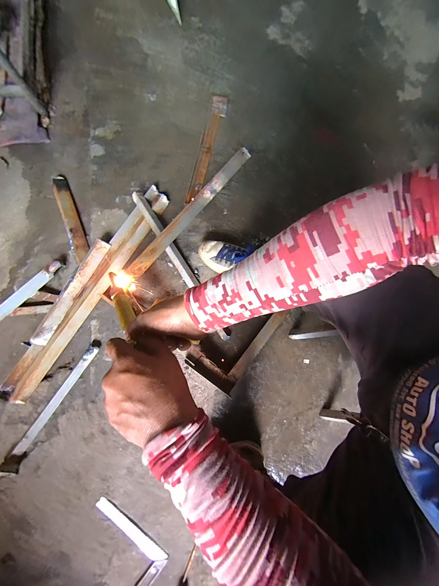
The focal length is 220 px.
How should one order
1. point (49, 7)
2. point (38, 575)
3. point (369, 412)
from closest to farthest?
point (369, 412) → point (38, 575) → point (49, 7)

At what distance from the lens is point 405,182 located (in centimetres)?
16.6

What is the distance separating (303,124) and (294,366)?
0.920 metres

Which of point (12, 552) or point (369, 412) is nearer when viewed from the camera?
point (369, 412)

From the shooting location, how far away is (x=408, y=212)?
16.3cm

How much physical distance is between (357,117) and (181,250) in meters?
0.914

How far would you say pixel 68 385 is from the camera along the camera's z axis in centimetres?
66.3

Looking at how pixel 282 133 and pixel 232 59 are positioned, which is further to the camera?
pixel 232 59

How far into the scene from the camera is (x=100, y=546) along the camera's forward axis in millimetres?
602

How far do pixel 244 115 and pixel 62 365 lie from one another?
1115mm

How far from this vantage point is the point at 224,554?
0.533ft

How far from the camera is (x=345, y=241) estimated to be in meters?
0.183

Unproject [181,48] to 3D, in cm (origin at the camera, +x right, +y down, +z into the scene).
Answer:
(-16.9, -107.5, 95.7)

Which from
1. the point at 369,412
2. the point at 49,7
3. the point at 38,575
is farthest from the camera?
the point at 49,7

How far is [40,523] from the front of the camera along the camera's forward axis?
1.981ft

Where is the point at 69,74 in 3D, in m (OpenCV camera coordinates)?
(-0.611, -0.889, 0.884)

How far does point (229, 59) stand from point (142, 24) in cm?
44.7

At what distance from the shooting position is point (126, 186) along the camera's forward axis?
80.1 cm

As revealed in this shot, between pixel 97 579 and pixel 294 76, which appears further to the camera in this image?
pixel 294 76

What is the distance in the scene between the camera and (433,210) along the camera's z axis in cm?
15.3

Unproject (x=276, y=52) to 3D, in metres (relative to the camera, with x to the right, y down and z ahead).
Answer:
(0.243, -1.027, 0.930)

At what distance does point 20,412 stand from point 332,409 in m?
0.952

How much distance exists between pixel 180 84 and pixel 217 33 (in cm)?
34.4
